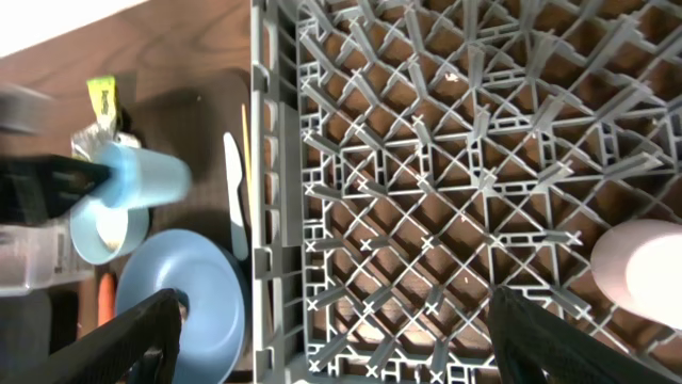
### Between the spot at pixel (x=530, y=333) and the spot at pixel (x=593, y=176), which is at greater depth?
spot at pixel (x=593, y=176)

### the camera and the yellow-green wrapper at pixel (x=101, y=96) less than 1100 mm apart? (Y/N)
Y

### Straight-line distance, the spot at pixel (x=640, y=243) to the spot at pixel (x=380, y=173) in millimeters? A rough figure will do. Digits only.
229

